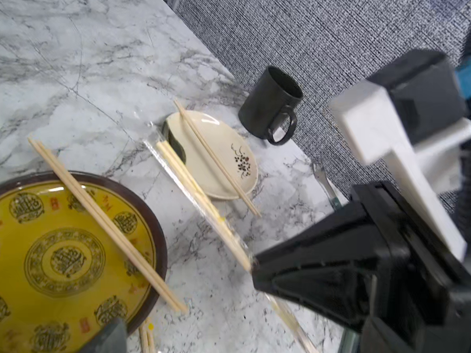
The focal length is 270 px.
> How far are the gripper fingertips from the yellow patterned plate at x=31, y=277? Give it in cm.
It measures 18.0 cm.
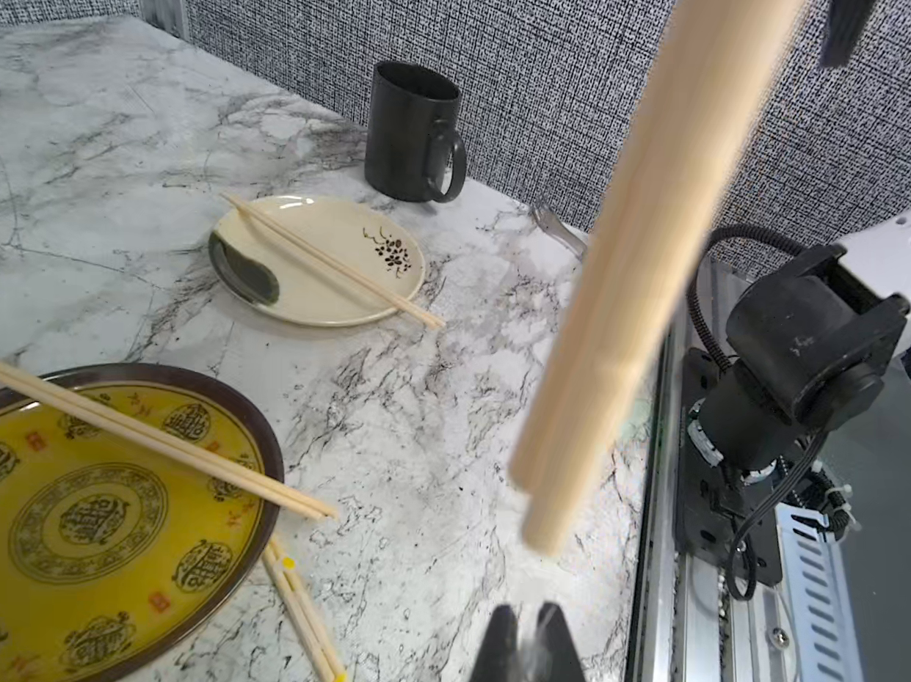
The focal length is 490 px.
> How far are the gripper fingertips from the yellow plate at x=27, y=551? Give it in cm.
It measures 22.8 cm.
